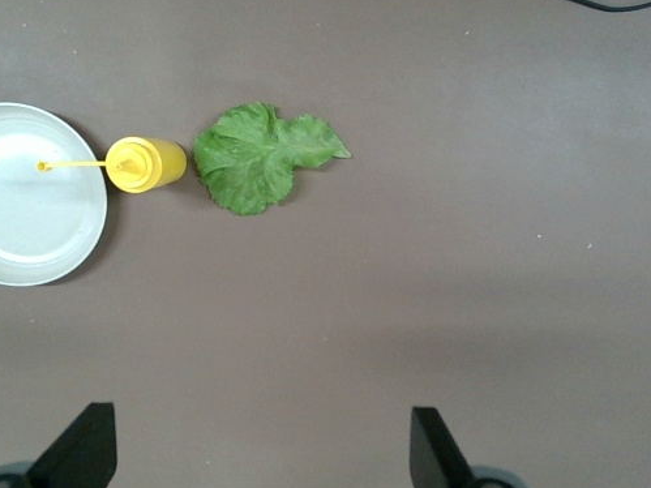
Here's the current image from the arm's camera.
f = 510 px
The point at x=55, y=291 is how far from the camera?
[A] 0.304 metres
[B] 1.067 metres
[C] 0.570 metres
[C]
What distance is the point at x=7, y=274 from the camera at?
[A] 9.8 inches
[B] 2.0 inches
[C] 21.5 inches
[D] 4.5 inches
[C]
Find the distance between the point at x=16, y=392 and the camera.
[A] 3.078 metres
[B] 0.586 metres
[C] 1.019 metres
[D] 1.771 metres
[B]
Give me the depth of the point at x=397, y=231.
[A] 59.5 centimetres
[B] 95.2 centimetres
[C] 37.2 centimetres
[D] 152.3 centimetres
[A]
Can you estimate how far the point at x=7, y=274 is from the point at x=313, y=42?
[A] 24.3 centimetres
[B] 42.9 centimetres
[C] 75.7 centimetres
[B]
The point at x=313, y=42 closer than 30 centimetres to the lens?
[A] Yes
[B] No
[B]
